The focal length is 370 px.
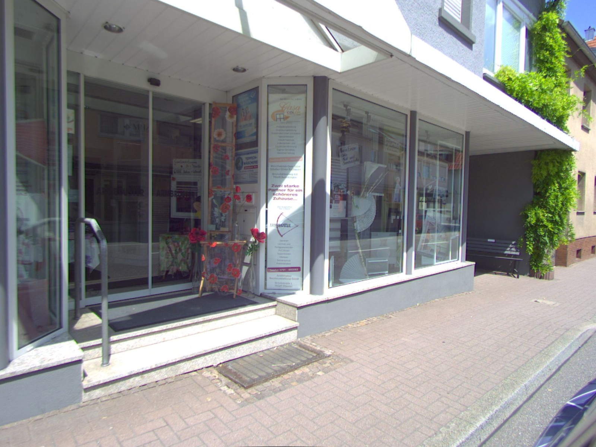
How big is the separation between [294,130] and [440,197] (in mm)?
4214

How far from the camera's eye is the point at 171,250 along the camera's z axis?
197 inches

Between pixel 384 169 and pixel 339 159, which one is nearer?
pixel 339 159

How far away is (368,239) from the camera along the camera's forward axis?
20.3ft

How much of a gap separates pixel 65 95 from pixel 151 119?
1396 mm

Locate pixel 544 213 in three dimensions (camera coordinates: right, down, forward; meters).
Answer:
(5.80, -0.23, 9.01)

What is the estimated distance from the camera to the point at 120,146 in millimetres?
6280

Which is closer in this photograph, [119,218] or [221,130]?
[221,130]

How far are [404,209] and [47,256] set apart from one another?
4639 millimetres

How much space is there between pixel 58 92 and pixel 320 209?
8.87 ft

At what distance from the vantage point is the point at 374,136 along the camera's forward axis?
6008mm

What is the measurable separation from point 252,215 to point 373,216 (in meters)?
2.49

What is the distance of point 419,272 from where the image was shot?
594cm

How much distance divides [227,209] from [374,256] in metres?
2.53

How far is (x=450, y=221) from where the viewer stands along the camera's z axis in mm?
7090

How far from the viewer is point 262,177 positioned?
4.30 metres

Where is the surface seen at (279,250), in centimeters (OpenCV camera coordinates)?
(-22, 31, 435)

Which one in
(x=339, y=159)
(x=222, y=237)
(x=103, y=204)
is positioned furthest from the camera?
(x=103, y=204)

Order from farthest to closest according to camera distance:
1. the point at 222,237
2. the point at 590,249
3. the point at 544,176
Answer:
1. the point at 590,249
2. the point at 544,176
3. the point at 222,237

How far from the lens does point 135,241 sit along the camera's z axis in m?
6.50

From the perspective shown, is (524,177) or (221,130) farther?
(524,177)

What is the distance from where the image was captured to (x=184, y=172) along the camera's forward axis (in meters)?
5.37

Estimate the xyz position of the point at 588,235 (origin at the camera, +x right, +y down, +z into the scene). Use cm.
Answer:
(993, 39, 1315)
